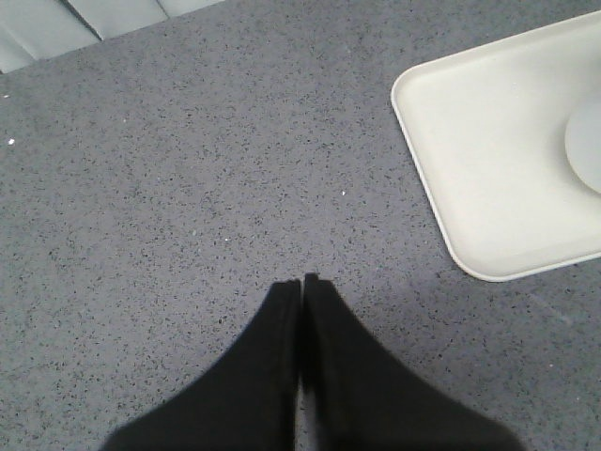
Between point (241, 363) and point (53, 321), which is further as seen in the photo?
point (53, 321)

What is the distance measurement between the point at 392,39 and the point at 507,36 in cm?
11.0

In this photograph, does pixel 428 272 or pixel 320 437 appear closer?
pixel 320 437

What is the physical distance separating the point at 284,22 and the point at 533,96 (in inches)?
10.93

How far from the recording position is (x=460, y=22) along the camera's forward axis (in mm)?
473

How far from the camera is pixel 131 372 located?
0.384 m

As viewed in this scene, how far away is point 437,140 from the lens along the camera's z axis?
0.417 meters

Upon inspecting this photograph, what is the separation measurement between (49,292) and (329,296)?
41.0 centimetres

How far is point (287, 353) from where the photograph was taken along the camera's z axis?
86 millimetres

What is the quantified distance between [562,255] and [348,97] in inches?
9.32

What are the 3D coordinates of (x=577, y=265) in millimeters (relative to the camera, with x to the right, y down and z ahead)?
(207, 46, 347)

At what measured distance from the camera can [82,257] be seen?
44.4 centimetres

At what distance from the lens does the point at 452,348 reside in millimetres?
341

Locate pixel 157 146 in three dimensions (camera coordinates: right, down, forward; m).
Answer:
(-0.151, -0.061, 0.485)

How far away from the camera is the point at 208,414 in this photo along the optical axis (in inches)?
2.51

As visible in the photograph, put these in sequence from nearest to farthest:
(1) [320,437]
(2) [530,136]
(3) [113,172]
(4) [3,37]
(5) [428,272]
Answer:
(1) [320,437], (5) [428,272], (2) [530,136], (3) [113,172], (4) [3,37]

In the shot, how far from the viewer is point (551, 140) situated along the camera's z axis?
0.394 meters

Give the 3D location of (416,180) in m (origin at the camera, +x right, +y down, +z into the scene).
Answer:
(0.101, -0.021, 0.406)

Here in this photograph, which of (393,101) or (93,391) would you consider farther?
(393,101)

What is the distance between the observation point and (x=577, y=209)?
36.4 centimetres

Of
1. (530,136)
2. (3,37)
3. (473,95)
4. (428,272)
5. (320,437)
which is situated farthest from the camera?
(3,37)

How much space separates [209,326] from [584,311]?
28.6 cm

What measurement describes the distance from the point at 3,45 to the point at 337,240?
1.560 feet
